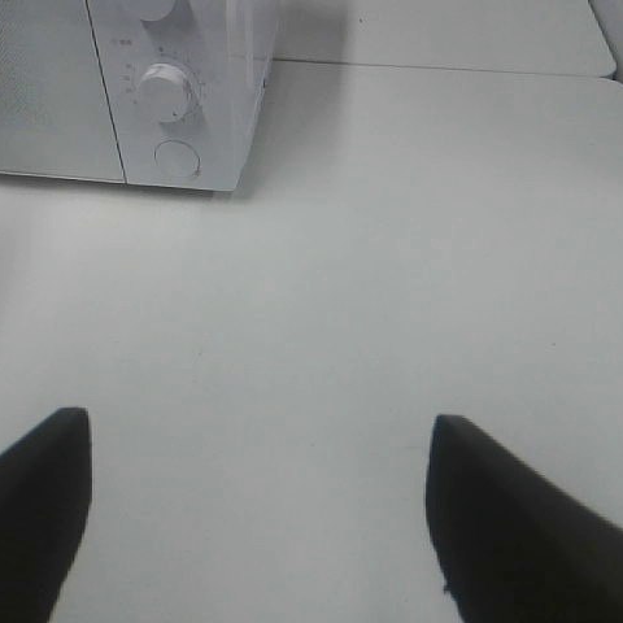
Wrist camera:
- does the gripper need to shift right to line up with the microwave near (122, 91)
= No
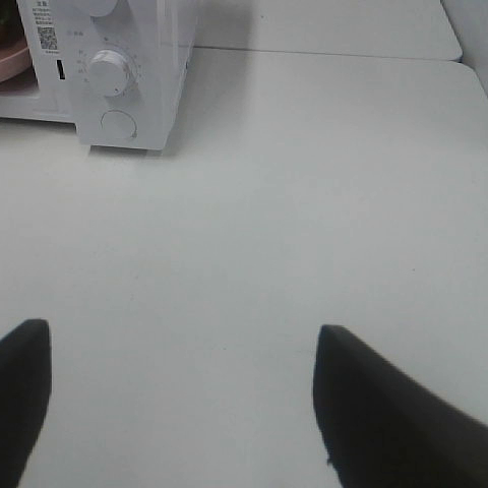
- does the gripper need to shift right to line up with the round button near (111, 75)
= No
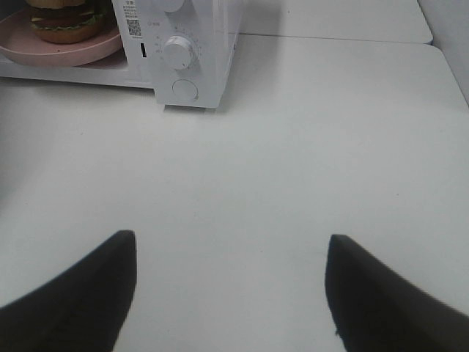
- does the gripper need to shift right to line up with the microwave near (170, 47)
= No
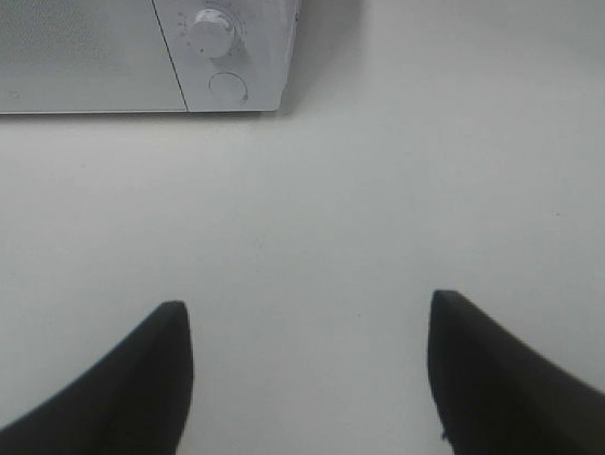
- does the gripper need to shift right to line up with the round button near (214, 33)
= No
